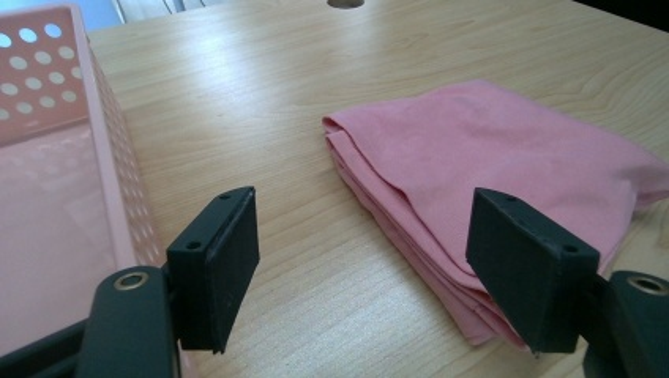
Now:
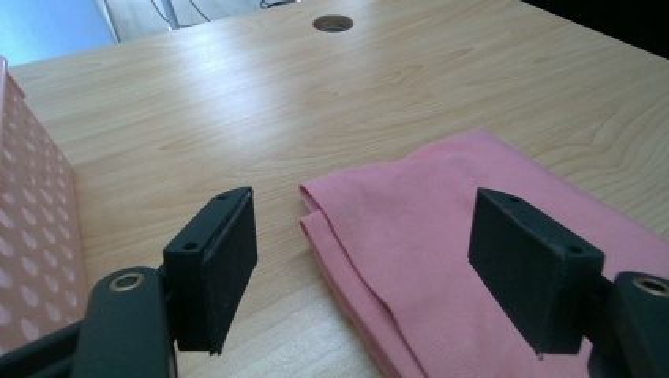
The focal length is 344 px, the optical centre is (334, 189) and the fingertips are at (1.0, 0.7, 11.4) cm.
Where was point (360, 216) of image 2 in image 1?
[377, 136]
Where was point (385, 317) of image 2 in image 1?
[401, 201]
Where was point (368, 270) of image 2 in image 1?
[385, 171]
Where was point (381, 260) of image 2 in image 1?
[395, 166]
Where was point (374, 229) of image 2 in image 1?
[389, 145]
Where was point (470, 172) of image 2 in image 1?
[471, 106]
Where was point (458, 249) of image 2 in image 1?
[459, 160]
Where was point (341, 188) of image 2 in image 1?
[360, 116]
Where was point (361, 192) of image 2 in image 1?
[377, 119]
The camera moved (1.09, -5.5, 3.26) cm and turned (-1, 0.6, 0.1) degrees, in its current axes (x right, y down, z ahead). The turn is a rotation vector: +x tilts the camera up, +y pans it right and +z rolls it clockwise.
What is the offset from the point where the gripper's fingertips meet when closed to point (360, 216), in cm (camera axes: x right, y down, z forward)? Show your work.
Same point in image 1: (377, 136)
Lens distortion: small
Without the rotation = (377, 136) rotated by (1, -0.6, -0.1) degrees = (373, 130)
Shift in y = 130 - 216 = -86 px
Pixels from centre = 130 - 189 = -59 px
Depth = (focal length × move down - pixels from centre × move ahead) / shift = (344 × (-5.5) - (-59) × 3.26) / (-86) = (-1892 - (-192.34)) / (-86) = -1699.66 / (-86) = 19.8 cm
Right of the camera = (x - centre x) × depth / focal length = (360 - 334) × 19.8 / 344 = 1.5 cm
Down from the camera = (y - centre y) × depth / focal length = (216 - 189) × 19.8 / 344 = 1.6 cm
From the fingertips = (right, down, depth) - fingertips = (1.5, 1.6, 19.8) - (1.0, 0.7, 11.4) = (0.5, 0.9, 8.4) cm
Between the fingers? no
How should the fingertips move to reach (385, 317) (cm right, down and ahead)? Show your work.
Same point in image 1: (401, 201)
Lens distortion: small
Without the rotation = (401, 201) rotated by (1, -0.6, -0.1) degrees = (397, 195)
Shift in y = 195 - 317 = -122 px
Pixels from centre = 195 - 189 = 6 px
Depth = (focal length × move down - pixels from centre × move ahead) / shift = (344 × (-5.5) - 6 × 3.26) / (-122) = (-1892 - 19.56) / (-122) = -1911.56 / (-122) = 15.7 cm
Right of the camera = (x - centre x) × depth / focal length = (385 - 334) × 15.7 / 344 = 2.3 cm
Down from the camera = (y - centre y) × depth / focal length = (317 - 189) × 15.7 / 344 = 5.8 cm
From the fingertips = (right, down, depth) - fingertips = (2.3, 5.8, 15.7) - (1.0, 0.7, 11.4) = (1.3, 5.1, 4.3) cm
Between the fingers? no
